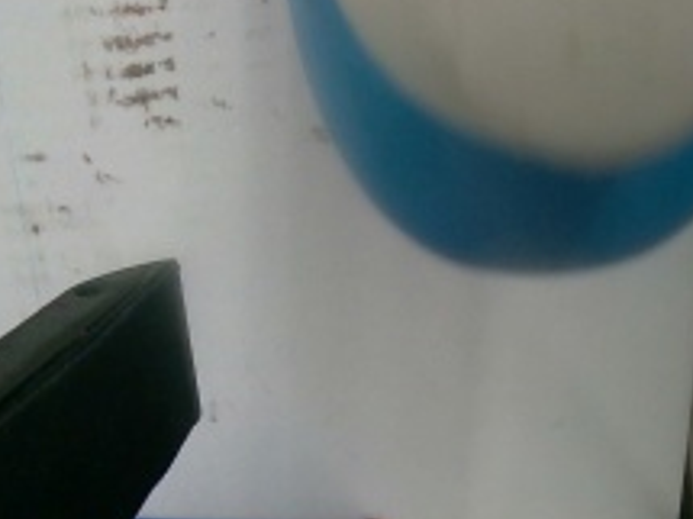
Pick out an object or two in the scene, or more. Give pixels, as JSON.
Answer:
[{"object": "cap", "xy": [572, 8]}]

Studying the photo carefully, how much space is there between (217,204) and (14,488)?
253mm

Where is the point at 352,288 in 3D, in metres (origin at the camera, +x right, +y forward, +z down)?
(0.004, 0.312, 0.013)

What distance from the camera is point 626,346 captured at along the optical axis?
0.293 meters

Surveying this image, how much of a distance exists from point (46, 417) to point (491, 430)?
0.272 metres

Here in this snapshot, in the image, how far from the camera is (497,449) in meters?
0.319

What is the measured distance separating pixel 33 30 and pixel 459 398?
237 millimetres

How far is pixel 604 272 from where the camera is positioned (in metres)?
0.286

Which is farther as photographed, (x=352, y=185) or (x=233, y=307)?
(x=233, y=307)

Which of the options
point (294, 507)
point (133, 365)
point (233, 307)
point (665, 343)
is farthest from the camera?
point (294, 507)

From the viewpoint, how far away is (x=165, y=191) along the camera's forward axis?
1.042 ft

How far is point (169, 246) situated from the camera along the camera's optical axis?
32.4 centimetres

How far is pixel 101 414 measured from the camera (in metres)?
0.078

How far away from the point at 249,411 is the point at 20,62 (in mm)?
178

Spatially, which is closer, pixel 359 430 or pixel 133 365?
pixel 133 365

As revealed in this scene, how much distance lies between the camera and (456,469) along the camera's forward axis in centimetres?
32.6

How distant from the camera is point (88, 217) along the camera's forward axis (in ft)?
1.076

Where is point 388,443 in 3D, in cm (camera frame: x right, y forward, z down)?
(2.1, 33.0, 8.6)
